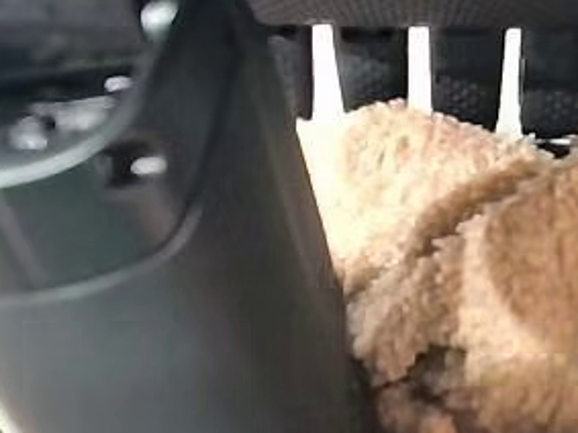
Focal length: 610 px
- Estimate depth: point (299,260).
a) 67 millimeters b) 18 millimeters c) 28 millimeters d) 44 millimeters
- a
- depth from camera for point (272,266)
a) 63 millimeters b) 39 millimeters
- a
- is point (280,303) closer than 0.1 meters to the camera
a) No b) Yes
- b
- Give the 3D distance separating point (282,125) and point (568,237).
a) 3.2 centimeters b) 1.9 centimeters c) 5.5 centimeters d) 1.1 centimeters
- c
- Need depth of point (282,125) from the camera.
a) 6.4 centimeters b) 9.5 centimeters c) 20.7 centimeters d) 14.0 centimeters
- a
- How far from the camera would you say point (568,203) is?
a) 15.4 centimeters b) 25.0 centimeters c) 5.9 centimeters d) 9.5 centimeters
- d
